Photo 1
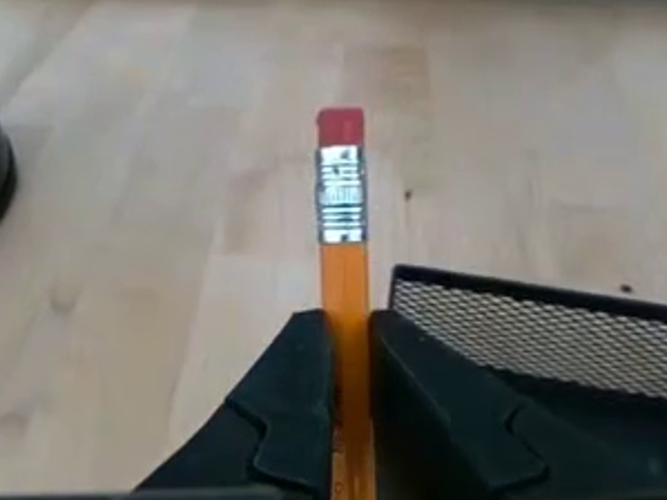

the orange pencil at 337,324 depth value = 10.3cm
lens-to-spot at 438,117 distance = 36.0cm
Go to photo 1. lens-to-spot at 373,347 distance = 9.9cm
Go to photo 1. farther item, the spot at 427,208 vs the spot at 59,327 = the spot at 427,208
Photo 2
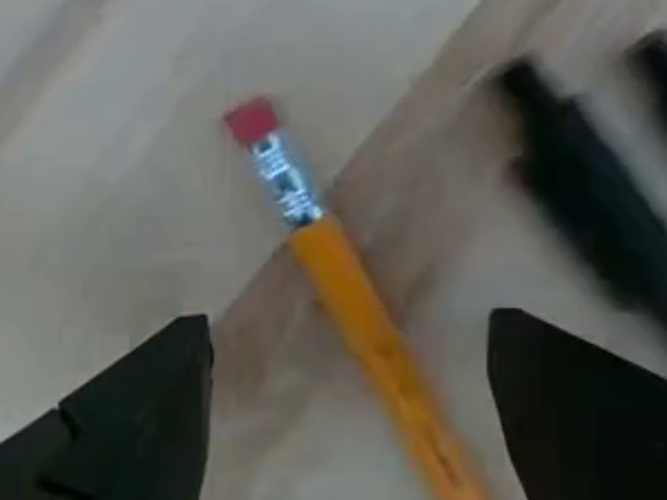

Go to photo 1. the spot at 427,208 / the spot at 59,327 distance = 15.8cm
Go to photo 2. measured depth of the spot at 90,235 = 10.6cm
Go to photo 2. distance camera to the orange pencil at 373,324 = 11.0cm
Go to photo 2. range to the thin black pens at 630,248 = 11.1cm
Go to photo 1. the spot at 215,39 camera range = 40.8cm
